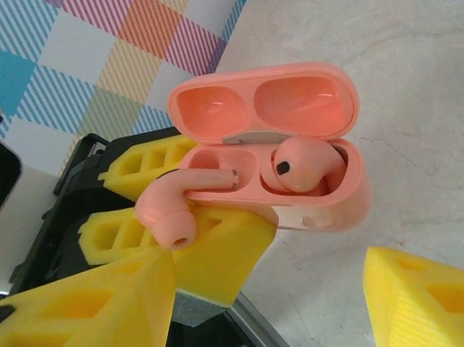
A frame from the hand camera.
**Question:** What distance along the pointing axis separates the jaws from the open salmon charging case at 342,191?
**Answer:** 0.6cm in the pointing direction.

**Question:** Align with the open salmon charging case at 342,191: left or right?
**Answer:** I'd say right.

**Question:** Does pointing the jaws straight at the open salmon charging case at 342,191 require an upward or a downward shift in the gripper camera image?
**Answer:** I'd say up.

